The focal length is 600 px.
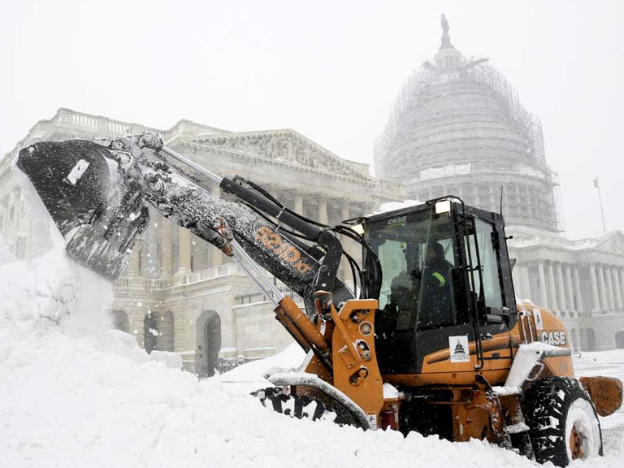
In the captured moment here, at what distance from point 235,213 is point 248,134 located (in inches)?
1478

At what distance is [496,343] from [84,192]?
161 inches

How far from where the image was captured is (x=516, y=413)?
18.7 feet

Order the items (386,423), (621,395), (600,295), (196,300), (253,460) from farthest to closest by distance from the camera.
(600,295), (196,300), (621,395), (386,423), (253,460)

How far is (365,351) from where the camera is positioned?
4876 mm

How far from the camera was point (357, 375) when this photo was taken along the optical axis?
4827 mm

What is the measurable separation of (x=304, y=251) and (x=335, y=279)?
401 mm

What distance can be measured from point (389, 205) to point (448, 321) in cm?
4014

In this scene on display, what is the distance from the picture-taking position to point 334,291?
542cm

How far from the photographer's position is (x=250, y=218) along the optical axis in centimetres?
556

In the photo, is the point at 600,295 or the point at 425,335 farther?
the point at 600,295

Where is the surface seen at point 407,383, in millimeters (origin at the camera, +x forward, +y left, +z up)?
(5417, -865, -1352)

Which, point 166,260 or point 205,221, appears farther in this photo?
point 166,260

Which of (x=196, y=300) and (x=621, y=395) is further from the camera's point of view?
(x=196, y=300)

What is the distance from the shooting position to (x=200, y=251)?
43.7 metres

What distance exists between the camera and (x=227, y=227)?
541 cm

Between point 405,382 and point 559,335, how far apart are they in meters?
2.82

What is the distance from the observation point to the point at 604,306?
76.4 meters

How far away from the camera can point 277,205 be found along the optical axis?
18.9 feet

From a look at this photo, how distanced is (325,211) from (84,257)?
41424mm

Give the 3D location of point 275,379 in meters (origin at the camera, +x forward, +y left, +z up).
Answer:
(4.67, 0.29, -1.14)

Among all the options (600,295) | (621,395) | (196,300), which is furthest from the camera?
(600,295)

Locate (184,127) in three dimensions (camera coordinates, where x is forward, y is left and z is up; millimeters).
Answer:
(38872, 8305, 6880)
